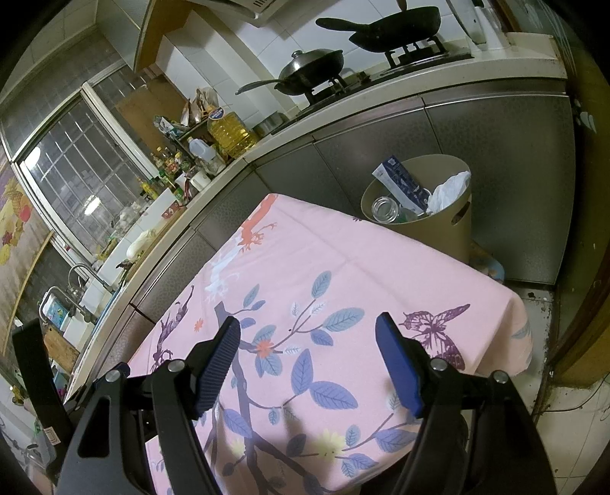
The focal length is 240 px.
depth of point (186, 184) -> 42.4 inches
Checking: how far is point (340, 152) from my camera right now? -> 25.3 inches
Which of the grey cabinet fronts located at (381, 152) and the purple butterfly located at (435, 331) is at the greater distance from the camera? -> the grey cabinet fronts
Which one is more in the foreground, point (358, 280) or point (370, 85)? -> point (358, 280)
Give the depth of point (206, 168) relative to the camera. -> 40.5 inches
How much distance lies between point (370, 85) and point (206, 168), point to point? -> 34.6 inches
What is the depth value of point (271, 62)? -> 36.8 inches
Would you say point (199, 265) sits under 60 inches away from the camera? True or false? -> true
